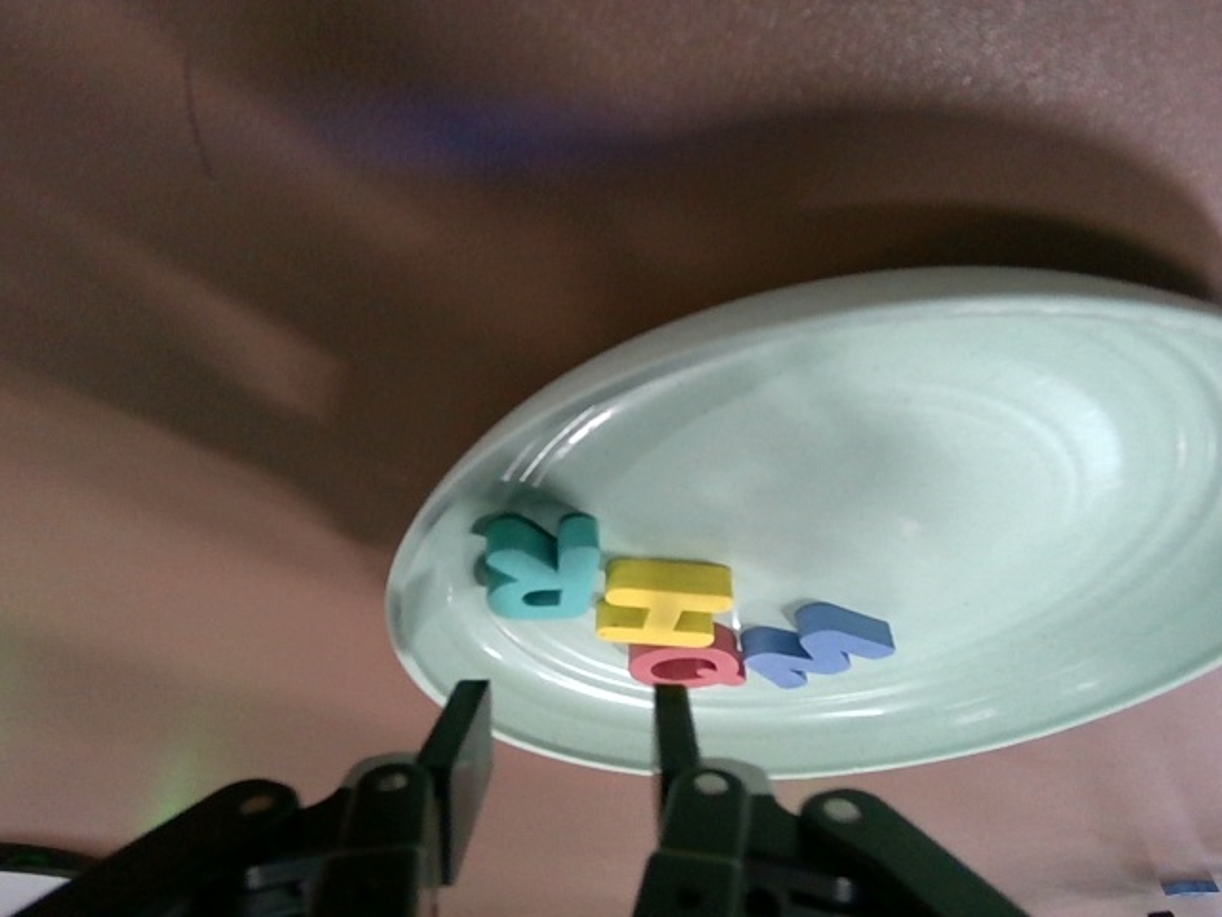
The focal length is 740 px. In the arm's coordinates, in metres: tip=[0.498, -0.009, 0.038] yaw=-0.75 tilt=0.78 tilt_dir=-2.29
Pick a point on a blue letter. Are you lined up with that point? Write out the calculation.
Blue letter: at (816, 642)
Where the gripper would land if lowered vertically: (570, 620)
Offset right in the picture ≈ 0.066 m
Offset up in the picture ≈ -0.023 m
Picture right, in the arm's axes = (cos(yaw), sin(yaw)) = (cos(-0.75), sin(-0.75)) = (0.732, -0.682)
Picture up, in the arm's axes = (-sin(yaw), cos(yaw)) = (0.682, 0.732)
Move = offset right × picture right + offset up × picture up = 0.066 × (0.732, -0.682) + (-0.023) × (0.682, 0.732) = (0.033, -0.062) m
New position = tip + move = (0.498, -0.009) + (0.033, -0.062) = (0.531, -0.071) m
Distance to move = √(0.033² + (-0.062)²) = 0.070 m
Lined up (within 0.02 m)? 0.070 ≥ 0.02, so no
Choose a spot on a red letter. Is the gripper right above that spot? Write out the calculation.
Red letter: at (688, 663)
Where the gripper would land if lowered vertically: (570, 620)
Offset right in the picture ≈ 0.032 m
Offset up in the picture ≈ -0.036 m
Picture right, in the arm's axes = (cos(yaw), sin(yaw)) = (cos(-0.75), sin(-0.75)) = (0.732, -0.682)
Picture up, in the arm's axes = (-sin(yaw), cos(yaw)) = (0.682, 0.732)
Move = offset right × picture right + offset up × picture up = 0.032 × (0.732, -0.682) + (-0.036) × (0.682, 0.732) = (-0.001, -0.048) m
New position = tip + move = (0.498, -0.009) + (-0.001, -0.048) = (0.497, -0.057) m
Distance to move = √((-0.001)² + (-0.048)²) = 0.048 m
Lined up (within 0.02 m)? 0.048 ≥ 0.02, so no
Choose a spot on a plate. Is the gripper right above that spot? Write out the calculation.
Plate: at (953, 459)
Where the gripper would land if lowered vertically: (570, 620)
Offset right in the picture ≈ 0.084 m
Offset up in the picture ≈ 0.046 m
Picture right, in the arm's axes = (cos(yaw), sin(yaw)) = (cos(-0.75), sin(-0.75)) = (0.732, -0.682)
Picture up, in the arm's axes = (-sin(yaw), cos(yaw)) = (0.682, 0.732)
Move = offset right × picture right + offset up × picture up = 0.084 × (0.732, -0.682) + 0.046 × (0.682, 0.732) = (0.093, -0.024) m
New position = tip + move = (0.498, -0.009) + (0.093, -0.024) = (0.591, -0.033) m
Distance to move = √(0.093² + (-0.024)²) = 0.096 m
Lined up (within 0.02 m)? 0.096 ≥ 0.02, so no
